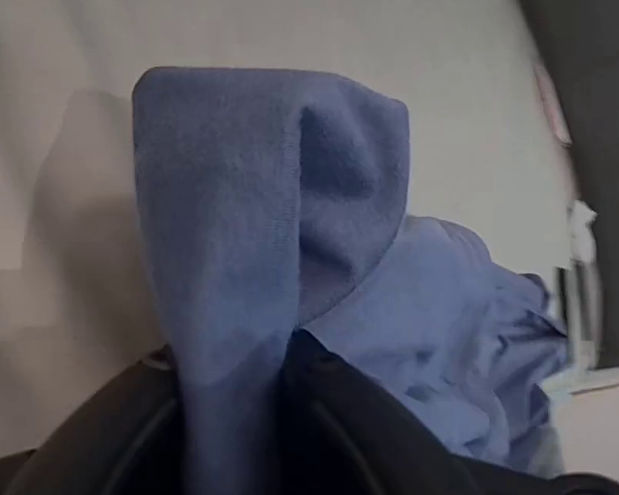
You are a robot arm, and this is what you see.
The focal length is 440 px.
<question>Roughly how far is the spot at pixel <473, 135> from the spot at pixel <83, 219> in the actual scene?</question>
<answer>As the crow flies, the spot at pixel <473, 135> to the spot at pixel <83, 219> is 38.4 cm.</answer>
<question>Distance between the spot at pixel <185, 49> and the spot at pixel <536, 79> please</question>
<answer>The spot at pixel <536, 79> lies at a distance from the spot at pixel <185, 49> of about 95.3 cm.</answer>
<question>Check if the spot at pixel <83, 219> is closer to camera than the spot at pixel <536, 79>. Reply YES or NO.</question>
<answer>YES</answer>
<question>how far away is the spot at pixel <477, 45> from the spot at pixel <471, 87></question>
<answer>A string stretched from the spot at pixel <471, 87> to the spot at pixel <477, 45> would measure 11.7 cm.</answer>
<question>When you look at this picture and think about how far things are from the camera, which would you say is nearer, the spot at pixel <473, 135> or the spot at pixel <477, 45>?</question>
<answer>Out of the spot at pixel <473, 135> and the spot at pixel <477, 45>, closest to the camera is the spot at pixel <473, 135>.</answer>
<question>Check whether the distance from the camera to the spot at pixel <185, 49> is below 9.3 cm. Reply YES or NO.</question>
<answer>NO</answer>
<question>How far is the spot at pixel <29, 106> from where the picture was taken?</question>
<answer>Looking through the camera, the spot at pixel <29, 106> is about 11.1 cm away.</answer>
